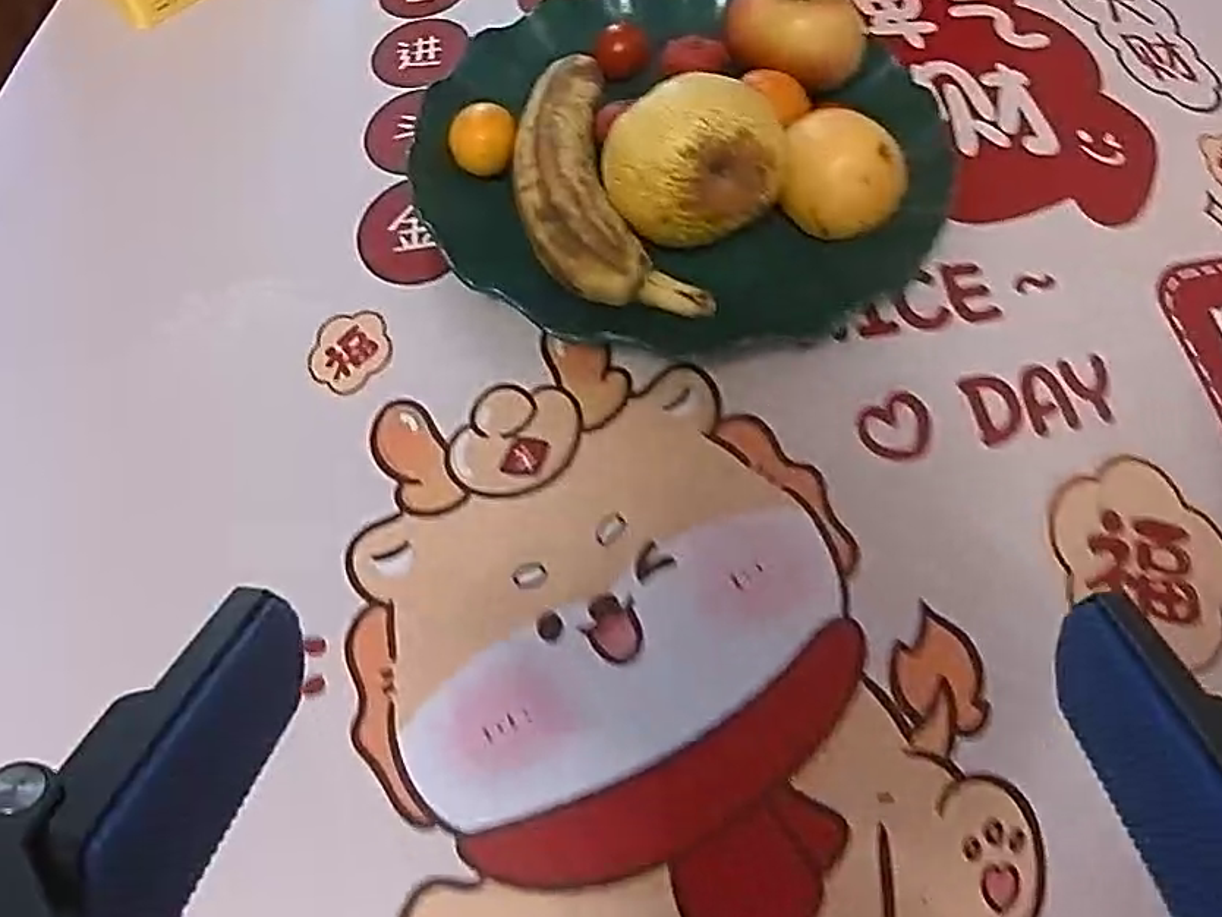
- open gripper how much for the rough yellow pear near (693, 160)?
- 7.1 cm.
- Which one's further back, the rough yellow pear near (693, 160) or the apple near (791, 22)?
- The apple.
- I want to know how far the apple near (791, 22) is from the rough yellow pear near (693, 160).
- 11.3 cm.
